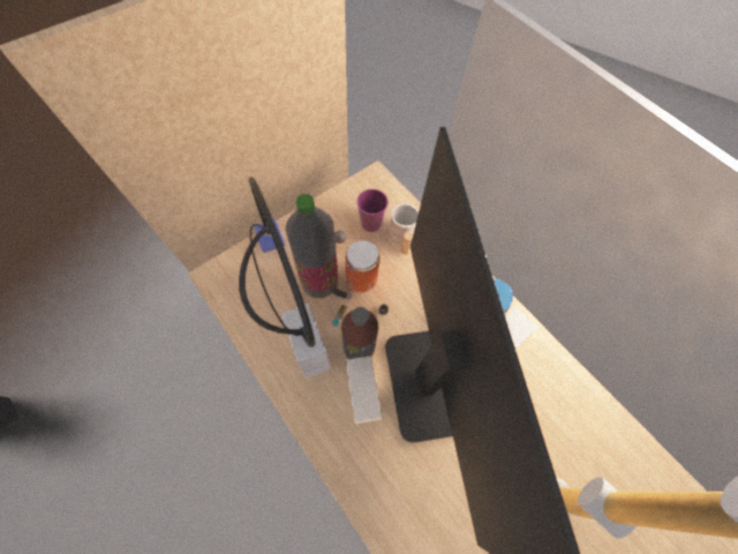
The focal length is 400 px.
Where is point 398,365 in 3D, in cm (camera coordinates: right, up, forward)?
(6.2, -18.7, 84.3)

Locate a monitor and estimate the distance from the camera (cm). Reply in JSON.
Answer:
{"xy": [474, 379], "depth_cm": 55.0}

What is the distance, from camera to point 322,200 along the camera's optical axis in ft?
3.379

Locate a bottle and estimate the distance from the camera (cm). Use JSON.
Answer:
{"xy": [313, 247], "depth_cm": 70.3}

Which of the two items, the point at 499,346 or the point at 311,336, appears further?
the point at 311,336

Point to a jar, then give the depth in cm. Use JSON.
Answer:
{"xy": [362, 266], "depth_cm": 81.6}

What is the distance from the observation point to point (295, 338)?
0.713m

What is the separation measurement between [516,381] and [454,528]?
467mm

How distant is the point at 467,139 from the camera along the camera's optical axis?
3.930ft

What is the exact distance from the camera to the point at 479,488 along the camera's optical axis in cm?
59.1

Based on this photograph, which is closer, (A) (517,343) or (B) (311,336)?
(B) (311,336)

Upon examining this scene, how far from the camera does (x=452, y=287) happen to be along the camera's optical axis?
598mm

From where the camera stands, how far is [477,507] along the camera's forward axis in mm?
609

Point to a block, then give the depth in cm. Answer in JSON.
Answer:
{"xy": [363, 390], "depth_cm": 77.7}

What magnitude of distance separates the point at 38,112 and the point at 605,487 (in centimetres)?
294.2

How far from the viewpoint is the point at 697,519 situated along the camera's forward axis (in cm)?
41.3

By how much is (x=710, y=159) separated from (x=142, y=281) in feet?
6.406

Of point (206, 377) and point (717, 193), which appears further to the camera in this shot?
point (206, 377)

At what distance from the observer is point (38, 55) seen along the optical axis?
0.585 metres

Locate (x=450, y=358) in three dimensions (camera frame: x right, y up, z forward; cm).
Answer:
(11.8, -11.8, 57.8)

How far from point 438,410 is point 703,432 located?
0.842 meters
